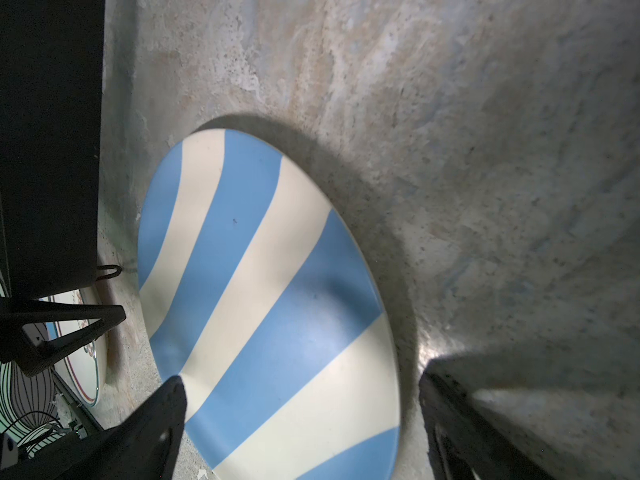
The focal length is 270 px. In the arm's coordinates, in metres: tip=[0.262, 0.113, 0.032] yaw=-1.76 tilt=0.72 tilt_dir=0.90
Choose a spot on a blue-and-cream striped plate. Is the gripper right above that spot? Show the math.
Blue-and-cream striped plate: at (271, 291)
Going straight down, the gripper lands at: (331, 358)
Offset right in the image ≈ -0.034 m
Offset up in the image ≈ 0.021 m
Image right, in the arm's axes = (cos(yaw), sin(yaw)) = (cos(-1.76), sin(-1.76)) = (-0.188, -0.982)
Image up, in the arm's axes = (-sin(yaw), cos(yaw)) = (0.982, -0.188)
Move = offset right × image right + offset up × image up = -0.034 × (-0.188, -0.982) + 0.021 × (0.982, -0.188) = (0.027, 0.029) m
Goal = tip + move = (0.262, 0.113) + (0.027, 0.029) = (0.289, 0.142) m
Length of the move = √(0.027² + 0.029²) = 0.040 m
Lined up (within 0.02 m)? 0.040 ≥ 0.02, so no
